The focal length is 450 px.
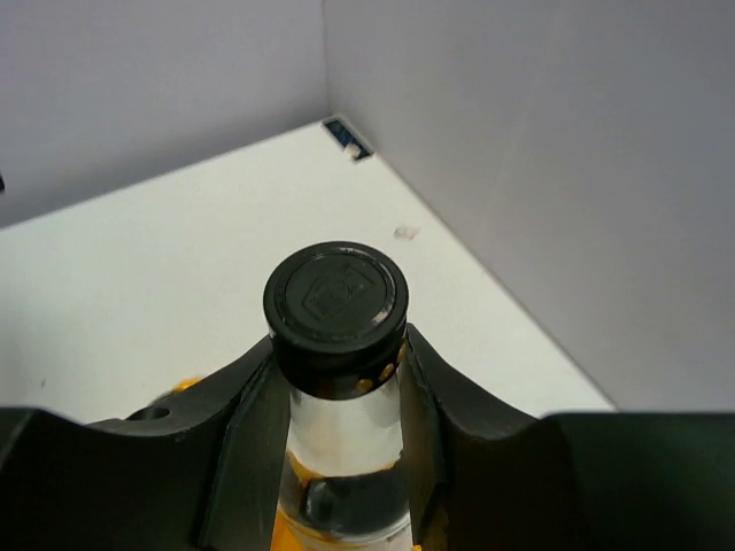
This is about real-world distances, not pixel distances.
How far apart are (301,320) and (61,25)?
0.593m

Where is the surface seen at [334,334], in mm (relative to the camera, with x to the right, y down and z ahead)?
(-7, 11, 96)

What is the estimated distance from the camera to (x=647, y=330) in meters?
0.390

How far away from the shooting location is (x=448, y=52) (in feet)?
1.524

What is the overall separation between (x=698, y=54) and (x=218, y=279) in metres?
0.487

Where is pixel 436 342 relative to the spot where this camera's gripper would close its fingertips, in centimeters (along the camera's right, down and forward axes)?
(8.3, 5.0, 34.8)

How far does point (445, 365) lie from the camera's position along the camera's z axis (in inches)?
4.13

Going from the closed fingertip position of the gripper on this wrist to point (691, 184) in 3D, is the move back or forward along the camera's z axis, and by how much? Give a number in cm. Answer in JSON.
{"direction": "forward", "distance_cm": 16.1}

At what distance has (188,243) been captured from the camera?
57.2 centimetres

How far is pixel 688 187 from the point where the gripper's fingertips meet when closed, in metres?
0.296

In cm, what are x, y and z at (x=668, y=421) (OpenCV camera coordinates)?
(2.3, 1.0, 3.3)

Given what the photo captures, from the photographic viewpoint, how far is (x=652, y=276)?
36.5 cm

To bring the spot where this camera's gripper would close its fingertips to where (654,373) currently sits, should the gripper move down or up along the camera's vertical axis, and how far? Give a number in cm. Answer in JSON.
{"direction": "down", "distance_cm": 6.6}

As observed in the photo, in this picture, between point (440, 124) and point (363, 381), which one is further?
point (440, 124)

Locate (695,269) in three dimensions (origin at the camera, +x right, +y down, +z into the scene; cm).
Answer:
(24.4, -1.0, 33.2)

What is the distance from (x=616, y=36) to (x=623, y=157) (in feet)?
0.285

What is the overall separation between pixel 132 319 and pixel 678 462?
553 millimetres

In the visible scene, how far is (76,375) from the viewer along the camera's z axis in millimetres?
462

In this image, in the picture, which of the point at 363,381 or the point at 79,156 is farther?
the point at 79,156

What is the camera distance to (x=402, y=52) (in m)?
0.531

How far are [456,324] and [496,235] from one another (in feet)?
0.366

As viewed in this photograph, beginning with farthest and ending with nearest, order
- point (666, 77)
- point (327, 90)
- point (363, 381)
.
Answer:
1. point (327, 90)
2. point (666, 77)
3. point (363, 381)

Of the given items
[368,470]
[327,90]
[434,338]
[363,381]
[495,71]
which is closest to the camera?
[363,381]

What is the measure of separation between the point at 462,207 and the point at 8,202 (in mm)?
600

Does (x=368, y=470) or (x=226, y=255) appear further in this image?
(x=226, y=255)

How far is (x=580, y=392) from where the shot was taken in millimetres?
467

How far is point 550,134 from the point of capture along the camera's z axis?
1.302 ft
